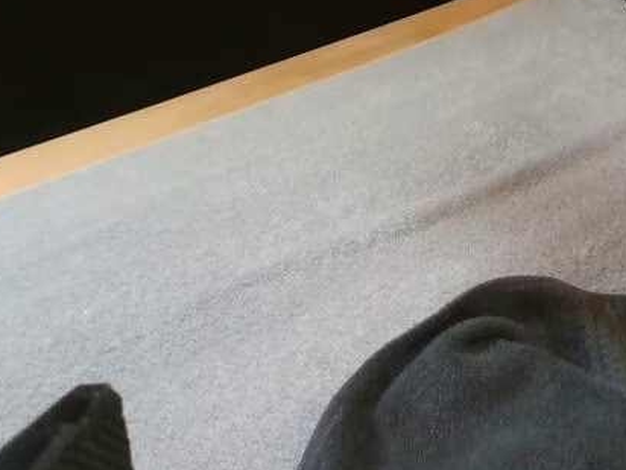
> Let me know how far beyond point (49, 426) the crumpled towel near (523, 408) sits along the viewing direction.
347 millimetres
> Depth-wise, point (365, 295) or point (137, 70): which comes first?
point (365, 295)
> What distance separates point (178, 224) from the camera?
619 millimetres
